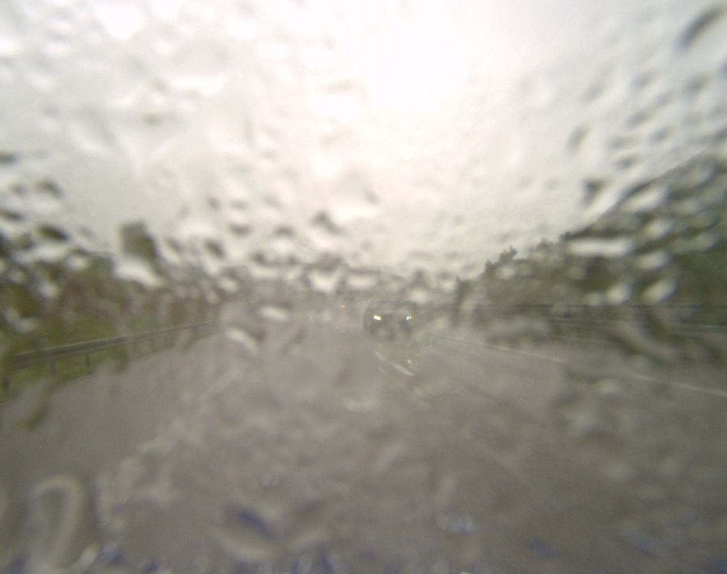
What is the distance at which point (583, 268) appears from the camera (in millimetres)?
83185

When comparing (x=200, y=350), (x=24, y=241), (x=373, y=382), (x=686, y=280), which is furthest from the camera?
(x=686, y=280)

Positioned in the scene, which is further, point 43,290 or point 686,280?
point 686,280

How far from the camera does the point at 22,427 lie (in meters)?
6.93

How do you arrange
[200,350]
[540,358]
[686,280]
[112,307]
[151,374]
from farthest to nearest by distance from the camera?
[686,280] → [112,307] → [200,350] → [540,358] → [151,374]

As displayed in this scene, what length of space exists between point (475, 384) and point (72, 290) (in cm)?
2566

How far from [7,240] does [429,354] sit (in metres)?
19.5

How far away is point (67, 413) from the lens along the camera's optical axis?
7913 mm

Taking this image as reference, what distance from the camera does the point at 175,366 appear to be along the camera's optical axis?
1440cm

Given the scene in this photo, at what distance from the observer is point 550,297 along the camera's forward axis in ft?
259

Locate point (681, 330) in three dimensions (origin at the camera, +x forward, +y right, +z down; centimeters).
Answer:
(1551, 827, 123)

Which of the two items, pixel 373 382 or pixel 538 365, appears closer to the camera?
pixel 373 382

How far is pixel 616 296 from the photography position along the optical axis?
61.8 metres

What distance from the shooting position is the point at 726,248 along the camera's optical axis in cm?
5045

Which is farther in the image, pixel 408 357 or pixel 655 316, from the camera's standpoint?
pixel 655 316

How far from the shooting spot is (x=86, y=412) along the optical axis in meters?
7.94

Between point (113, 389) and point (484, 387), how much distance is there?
24.3 ft

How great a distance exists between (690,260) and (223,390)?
54.3 meters

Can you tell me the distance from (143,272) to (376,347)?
1868 inches

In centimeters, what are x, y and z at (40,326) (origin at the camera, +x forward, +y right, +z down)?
(1896, -1270, 156)

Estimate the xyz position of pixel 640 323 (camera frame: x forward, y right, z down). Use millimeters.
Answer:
(19077, 8909, 1297)

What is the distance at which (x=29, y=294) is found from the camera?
22.7 m

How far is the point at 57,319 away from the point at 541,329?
69.0ft
